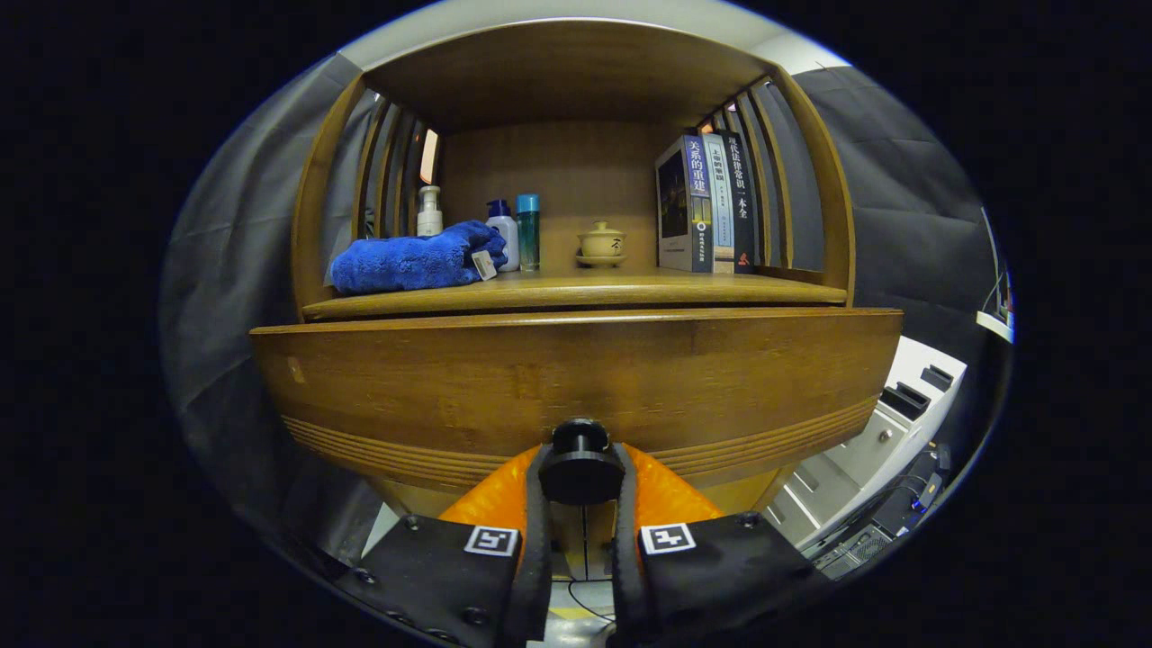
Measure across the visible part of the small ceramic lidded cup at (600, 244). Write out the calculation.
True size ~ 7.4 cm
Edge pixels: (580, 243), (624, 246)
Apparent size = sqrt((624 - 580)**2 + (246 - 243)**2) = 44 px
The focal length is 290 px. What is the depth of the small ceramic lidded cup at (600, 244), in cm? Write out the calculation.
Distance = focal length * true size / apparent size = 290 * 7.4 / 44 = 48.8 cm
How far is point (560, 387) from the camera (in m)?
0.149
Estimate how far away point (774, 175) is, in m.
0.279
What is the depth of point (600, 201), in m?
0.533
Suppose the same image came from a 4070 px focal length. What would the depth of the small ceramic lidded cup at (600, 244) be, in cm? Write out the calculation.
Distance = focal length * true size / apparent size = 4070 * 7.4 / 44 = 684.5 cm
